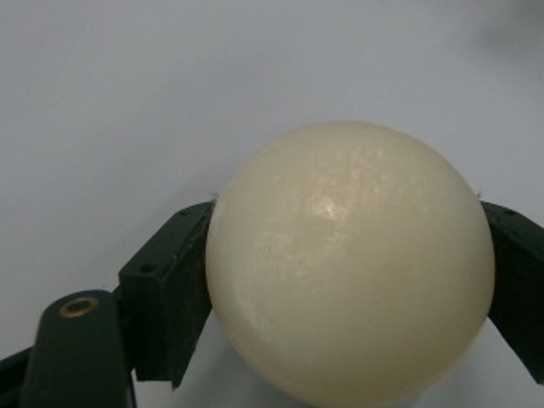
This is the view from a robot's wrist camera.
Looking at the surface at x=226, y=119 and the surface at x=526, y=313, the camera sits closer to the surface at x=526, y=313.
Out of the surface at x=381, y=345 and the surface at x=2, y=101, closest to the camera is the surface at x=381, y=345.
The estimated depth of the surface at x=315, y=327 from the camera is 0.063 m.
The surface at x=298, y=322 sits 0.063 m from the camera.
